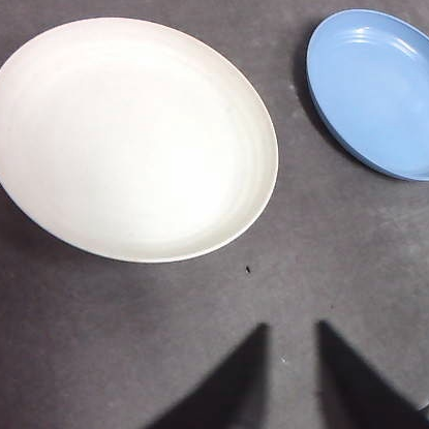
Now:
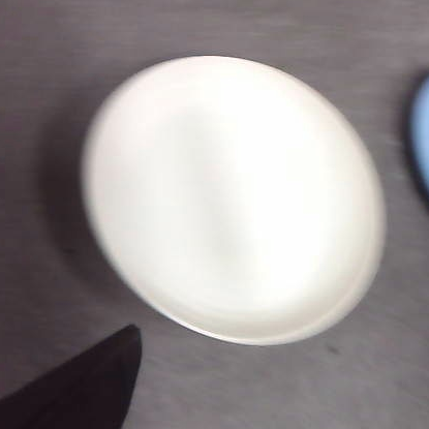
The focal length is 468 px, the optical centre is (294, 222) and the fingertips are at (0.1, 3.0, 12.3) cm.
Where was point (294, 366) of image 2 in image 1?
[212, 286]
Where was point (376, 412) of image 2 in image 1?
[295, 317]
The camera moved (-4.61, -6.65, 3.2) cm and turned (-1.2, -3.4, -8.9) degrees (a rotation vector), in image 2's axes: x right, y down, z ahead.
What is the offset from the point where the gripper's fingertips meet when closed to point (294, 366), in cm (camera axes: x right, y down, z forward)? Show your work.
Match in image 1: (212, 286)
Lens distortion: small
Without the rotation = (212, 286) rotated by (1.2, 3.4, 8.9) degrees = (232, 264)
Parallax in y = 264 - 366 = -102 px
Pixels from centre = 264 - 222 = 42 px
Depth = (focal length * move down - pixels from centre * move ahead) / parallax = (468 * (-6.65) - 42 * 3.2) / (-102) = (-3112.2 - 134.4) / (-102) = -3246.6 / (-102) = 31.8 cm
Right of the camera = (x - centre x) * depth / focal length = (294 - 294) * 31.8 / 468 = 0.0 cm
Down from the camera = (y - centre y) * depth / focal length = (366 - 222) * 31.8 / 468 = 9.8 cm
From the fingertips = (right, down, depth) - fingertips = (0.0, 9.8, 31.8) - (0.1, 3.0, 12.3) = (-0.1, 6.8, 19.5) cm
Between the fingers? no
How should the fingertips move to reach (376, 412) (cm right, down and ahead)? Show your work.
Match in image 1: (295, 317)
Lens distortion: small
Without the rotation = (295, 317) rotated by (1.2, 3.4, 8.9) degrees = (309, 308)
Parallax in y = 308 - 412 = -104 px
Pixels from centre = 308 - 222 = 86 px
Depth = (focal length * move down - pixels from centre * move ahead) / parallax = (468 * (-6.65) - 86 * 3.2) / (-104) = (-3112.2 - 275.2) / (-104) = -3387.4 / (-104) = 32.6 cm
Right of the camera = (x - centre x) * depth / focal length = (376 - 294) * 32.6 / 468 = 5.7 cm
Down from the camera = (y - centre y) * depth / focal length = (412 - 222) * 32.6 / 468 = 13.2 cm
From the fingertips = (right, down, depth) - fingertips = (5.7, 13.2, 32.6) - (0.1, 3.0, 12.3) = (5.6, 10.2, 20.3) cm
Between the fingers? no
